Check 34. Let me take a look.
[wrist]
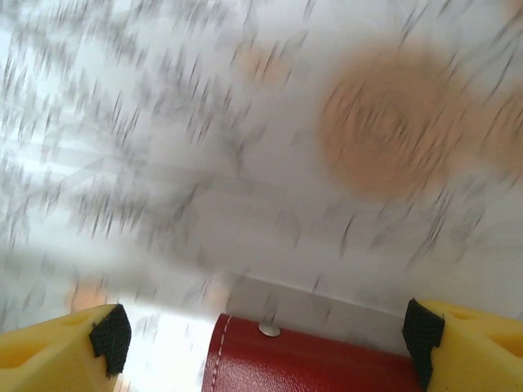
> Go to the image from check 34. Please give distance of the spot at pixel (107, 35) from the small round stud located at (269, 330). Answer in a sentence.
They're about 11.1 centimetres apart.
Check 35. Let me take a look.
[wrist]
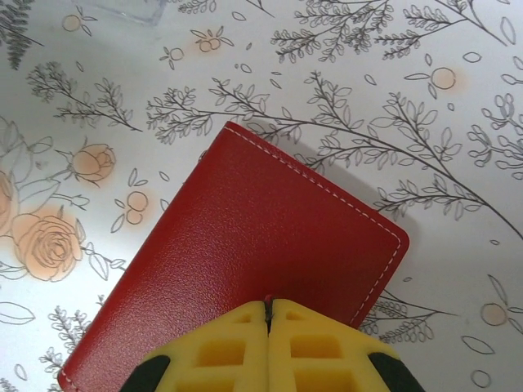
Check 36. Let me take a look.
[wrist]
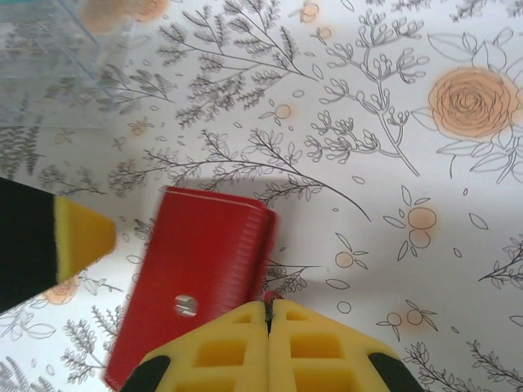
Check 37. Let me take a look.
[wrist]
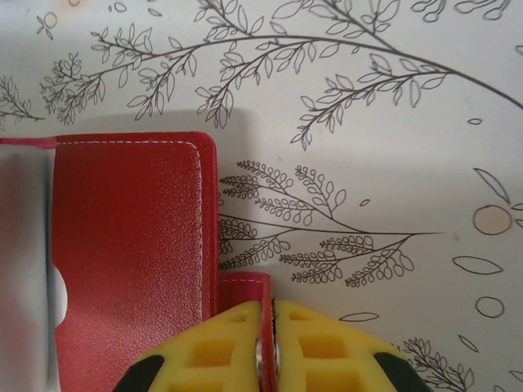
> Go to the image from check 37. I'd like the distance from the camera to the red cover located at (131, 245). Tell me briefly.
Approximately 9.3 centimetres.
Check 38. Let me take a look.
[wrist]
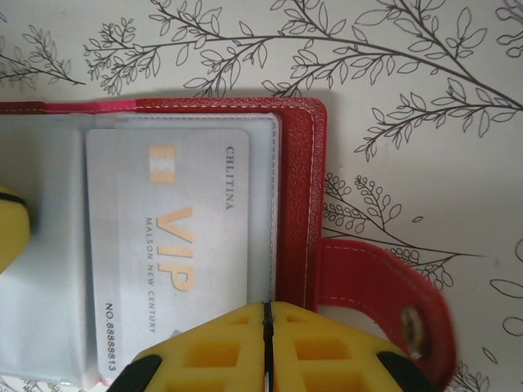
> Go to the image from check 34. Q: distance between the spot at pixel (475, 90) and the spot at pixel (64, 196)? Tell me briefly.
Close to 13.8 centimetres.
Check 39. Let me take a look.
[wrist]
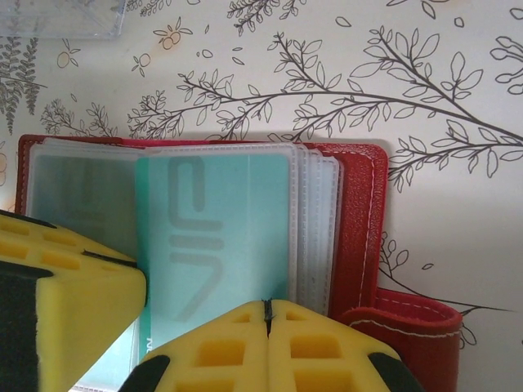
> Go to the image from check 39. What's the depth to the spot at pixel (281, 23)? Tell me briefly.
Maybe 10.8 centimetres.
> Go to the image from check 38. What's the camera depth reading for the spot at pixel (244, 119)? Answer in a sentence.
The spot at pixel (244, 119) sits about 8.9 centimetres away.
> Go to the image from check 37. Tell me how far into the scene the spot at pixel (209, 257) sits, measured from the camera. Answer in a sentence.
It's 8.7 centimetres away.
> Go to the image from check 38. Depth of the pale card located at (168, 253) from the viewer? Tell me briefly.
9.8 centimetres or so.
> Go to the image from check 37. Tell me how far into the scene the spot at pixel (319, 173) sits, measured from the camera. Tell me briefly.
Somewhere near 9.2 centimetres.
